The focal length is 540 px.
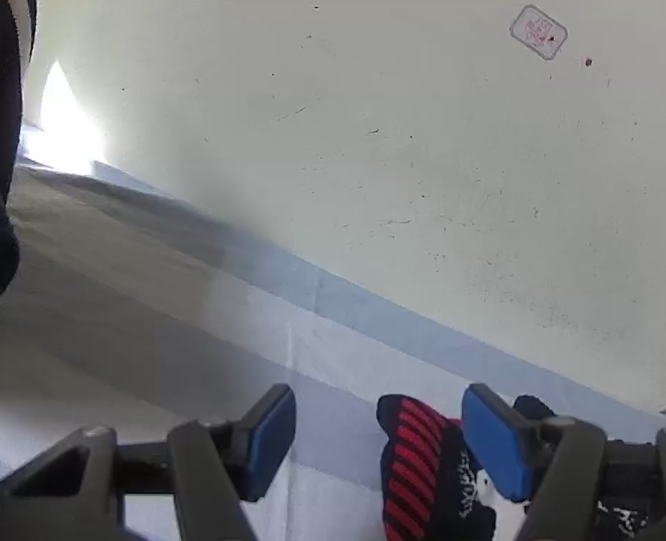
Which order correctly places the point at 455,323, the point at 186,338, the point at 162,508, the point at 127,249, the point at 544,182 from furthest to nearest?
the point at 455,323 > the point at 544,182 > the point at 127,249 > the point at 186,338 > the point at 162,508

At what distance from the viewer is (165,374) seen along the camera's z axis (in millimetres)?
237

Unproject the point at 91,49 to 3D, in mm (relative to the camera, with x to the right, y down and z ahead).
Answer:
(-166, -147, 313)

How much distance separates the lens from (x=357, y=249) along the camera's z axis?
37.9cm

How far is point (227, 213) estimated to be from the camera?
371mm

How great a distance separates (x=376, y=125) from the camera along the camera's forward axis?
331mm

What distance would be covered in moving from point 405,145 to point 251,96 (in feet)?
0.34

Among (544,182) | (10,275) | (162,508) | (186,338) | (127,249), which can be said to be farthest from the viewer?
(544,182)

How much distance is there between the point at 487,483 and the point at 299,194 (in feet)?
0.72

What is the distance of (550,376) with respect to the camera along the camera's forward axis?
0.40 meters

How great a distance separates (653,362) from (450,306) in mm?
209

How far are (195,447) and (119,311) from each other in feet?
0.60

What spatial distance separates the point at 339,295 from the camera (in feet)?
1.20

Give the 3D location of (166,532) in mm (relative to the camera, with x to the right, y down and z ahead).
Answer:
(-61, 92, 168)

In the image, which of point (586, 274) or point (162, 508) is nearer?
point (162, 508)

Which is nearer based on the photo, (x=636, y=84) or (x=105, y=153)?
(x=636, y=84)

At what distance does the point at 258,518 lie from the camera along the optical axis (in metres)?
0.20

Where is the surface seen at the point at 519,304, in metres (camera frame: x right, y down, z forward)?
(0.144, 0.027, 0.395)

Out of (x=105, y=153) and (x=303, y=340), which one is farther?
(x=105, y=153)

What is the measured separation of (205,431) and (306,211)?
27.9 centimetres

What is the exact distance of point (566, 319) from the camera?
0.40 meters

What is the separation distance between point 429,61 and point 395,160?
0.07 meters

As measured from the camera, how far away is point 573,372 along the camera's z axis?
0.43 m
